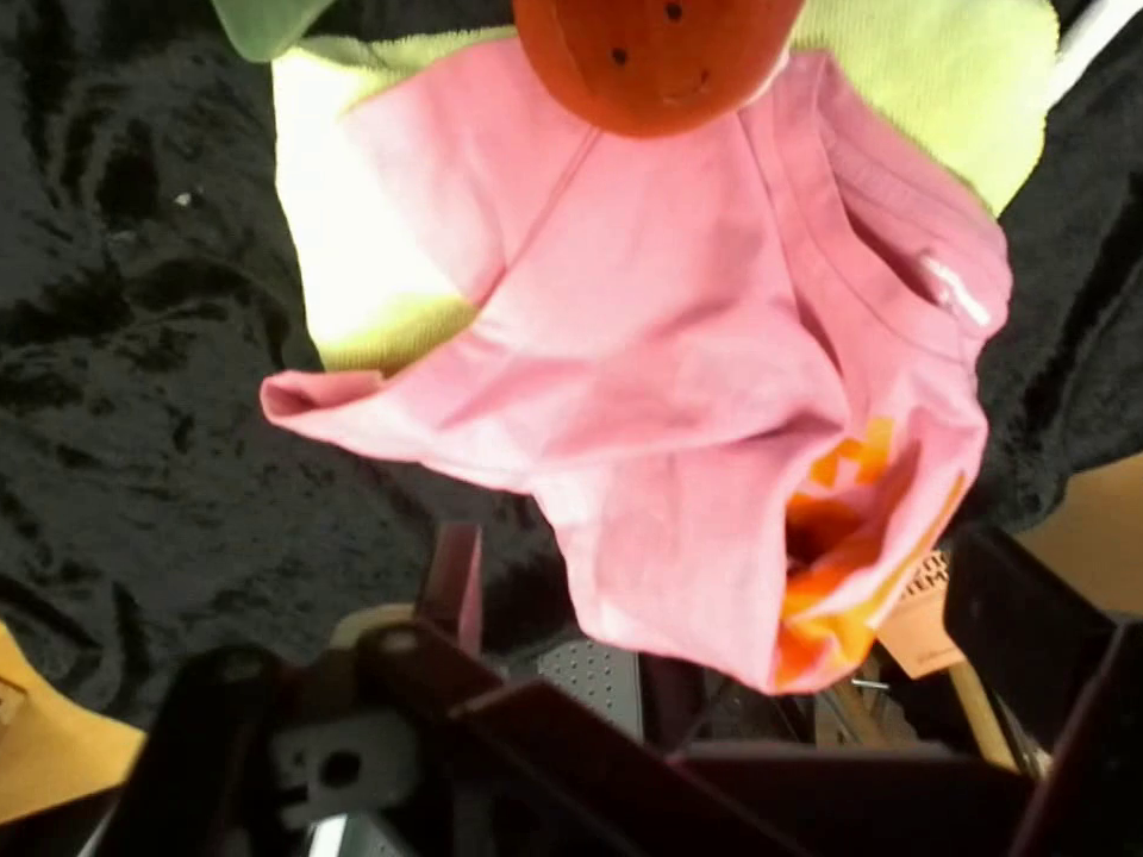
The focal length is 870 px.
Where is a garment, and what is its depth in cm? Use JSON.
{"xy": [731, 277], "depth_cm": 26.0}
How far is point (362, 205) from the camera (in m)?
0.263
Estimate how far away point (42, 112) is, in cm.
28.8
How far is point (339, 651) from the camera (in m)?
0.121
